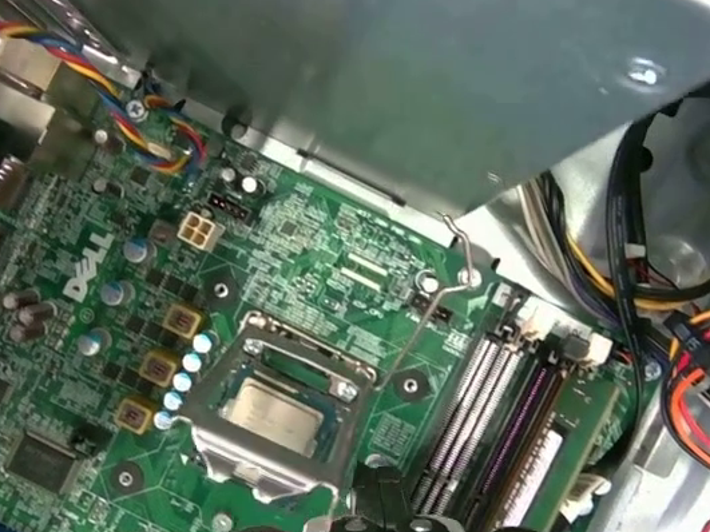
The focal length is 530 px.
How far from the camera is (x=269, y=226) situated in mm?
189

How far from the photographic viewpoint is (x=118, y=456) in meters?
0.185

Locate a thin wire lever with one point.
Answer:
(409, 345)

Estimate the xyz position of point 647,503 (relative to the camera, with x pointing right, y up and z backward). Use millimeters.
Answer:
(115, -93, -204)

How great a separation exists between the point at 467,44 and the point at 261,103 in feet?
0.319

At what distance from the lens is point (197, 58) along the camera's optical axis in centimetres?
14.5

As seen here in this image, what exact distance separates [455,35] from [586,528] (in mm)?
188

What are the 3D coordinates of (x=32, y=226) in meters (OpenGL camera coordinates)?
(-0.116, 0.014, -0.187)

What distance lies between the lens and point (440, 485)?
184 mm

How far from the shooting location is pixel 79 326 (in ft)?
0.611

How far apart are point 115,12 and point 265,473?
0.138 metres

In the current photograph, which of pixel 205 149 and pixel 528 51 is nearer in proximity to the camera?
pixel 528 51

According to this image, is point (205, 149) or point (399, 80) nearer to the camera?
point (399, 80)

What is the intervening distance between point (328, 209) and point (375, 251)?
0.023m

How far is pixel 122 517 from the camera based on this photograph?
0.602ft

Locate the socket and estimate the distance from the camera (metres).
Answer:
(269, 415), 0.180 metres

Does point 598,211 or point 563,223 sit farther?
point 598,211

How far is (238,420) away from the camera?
0.588ft

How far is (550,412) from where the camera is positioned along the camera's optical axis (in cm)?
17.7

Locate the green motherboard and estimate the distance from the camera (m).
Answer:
[79, 354], 0.186 m
